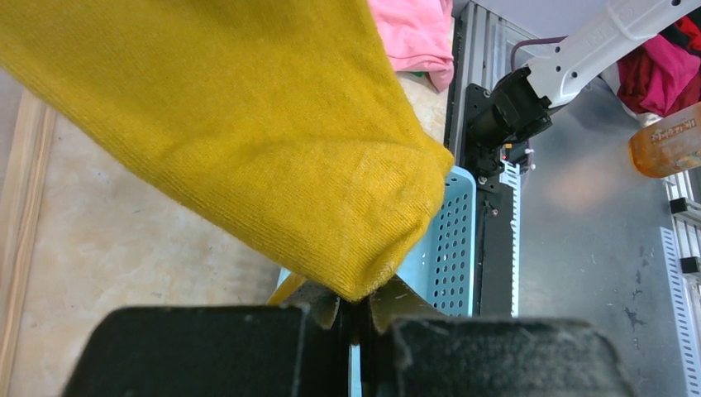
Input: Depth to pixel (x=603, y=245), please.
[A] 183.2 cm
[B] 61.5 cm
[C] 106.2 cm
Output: B
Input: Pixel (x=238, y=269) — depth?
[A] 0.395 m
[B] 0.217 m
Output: A
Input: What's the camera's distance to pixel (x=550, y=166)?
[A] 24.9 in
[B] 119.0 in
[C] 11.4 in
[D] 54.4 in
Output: A
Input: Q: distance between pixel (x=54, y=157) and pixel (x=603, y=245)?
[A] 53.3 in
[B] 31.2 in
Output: B
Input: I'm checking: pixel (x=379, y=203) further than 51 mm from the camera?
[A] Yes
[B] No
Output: A
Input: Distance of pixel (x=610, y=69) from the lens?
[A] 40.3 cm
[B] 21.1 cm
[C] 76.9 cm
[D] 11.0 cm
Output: C
